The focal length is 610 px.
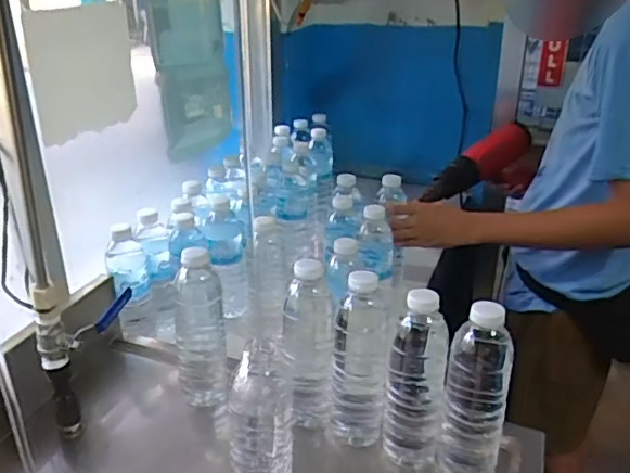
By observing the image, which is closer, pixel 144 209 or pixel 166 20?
pixel 144 209

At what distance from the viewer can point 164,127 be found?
101.8 centimetres

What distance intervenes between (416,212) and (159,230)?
41.6 cm

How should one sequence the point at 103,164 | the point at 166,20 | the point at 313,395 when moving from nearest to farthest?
1. the point at 313,395
2. the point at 103,164
3. the point at 166,20

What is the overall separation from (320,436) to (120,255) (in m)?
0.410

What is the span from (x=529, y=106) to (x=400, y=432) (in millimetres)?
1739

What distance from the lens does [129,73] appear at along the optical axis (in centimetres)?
91.7

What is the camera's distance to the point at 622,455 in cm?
170.3

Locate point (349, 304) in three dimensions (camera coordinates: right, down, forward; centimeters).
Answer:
(3.8, 7.6, 67.5)

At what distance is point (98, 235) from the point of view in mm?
883

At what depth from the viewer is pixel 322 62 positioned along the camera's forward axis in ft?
4.646

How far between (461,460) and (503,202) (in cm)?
76.8

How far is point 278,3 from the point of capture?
1319mm

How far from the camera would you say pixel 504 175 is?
1267 millimetres

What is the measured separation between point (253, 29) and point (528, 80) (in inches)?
45.50

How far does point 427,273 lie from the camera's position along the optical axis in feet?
3.891

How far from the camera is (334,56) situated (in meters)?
1.412

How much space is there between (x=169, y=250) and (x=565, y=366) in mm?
721

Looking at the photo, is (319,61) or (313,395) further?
(319,61)

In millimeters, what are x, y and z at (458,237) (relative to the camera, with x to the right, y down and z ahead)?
(232, 2, 1001)

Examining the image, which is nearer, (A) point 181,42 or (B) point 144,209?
(B) point 144,209

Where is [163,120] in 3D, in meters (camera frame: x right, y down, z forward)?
(-0.256, -0.194, 1.014)

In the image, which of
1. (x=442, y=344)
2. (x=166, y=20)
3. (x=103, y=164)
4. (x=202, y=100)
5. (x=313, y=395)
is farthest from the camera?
(x=202, y=100)
